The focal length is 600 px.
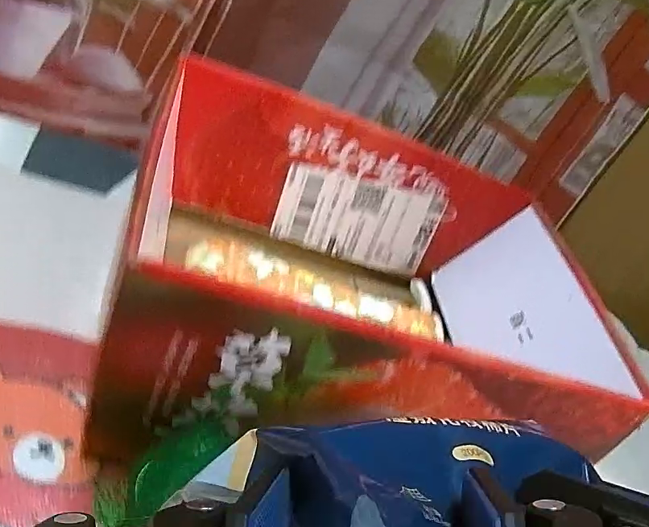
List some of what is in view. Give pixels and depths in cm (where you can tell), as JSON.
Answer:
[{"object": "red strawberry box", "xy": [323, 373], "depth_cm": 24.1}, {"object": "green tasselled pouch", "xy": [170, 470]}]

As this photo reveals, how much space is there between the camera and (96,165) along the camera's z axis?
45.1 centimetres

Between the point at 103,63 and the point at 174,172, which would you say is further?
the point at 103,63

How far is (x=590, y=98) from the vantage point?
627mm

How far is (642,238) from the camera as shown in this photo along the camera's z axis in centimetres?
74.3

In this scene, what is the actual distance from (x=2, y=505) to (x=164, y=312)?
12.3 cm

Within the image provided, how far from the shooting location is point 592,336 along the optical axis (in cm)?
35.3

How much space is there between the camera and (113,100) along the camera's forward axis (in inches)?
22.40

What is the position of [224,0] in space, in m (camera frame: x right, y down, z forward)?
(-0.098, -0.249, 0.524)

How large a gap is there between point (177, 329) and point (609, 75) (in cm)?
59.3

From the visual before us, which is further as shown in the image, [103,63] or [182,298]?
[103,63]

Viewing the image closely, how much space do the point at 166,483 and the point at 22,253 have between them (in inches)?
7.52

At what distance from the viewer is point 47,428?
0.862 feet

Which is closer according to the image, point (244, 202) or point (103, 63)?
point (244, 202)

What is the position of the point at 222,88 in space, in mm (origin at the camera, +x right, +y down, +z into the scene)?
(-67, -114, 376)

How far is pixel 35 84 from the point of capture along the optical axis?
539 millimetres

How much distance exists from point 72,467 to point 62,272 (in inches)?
5.26

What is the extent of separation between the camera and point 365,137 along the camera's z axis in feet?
1.35
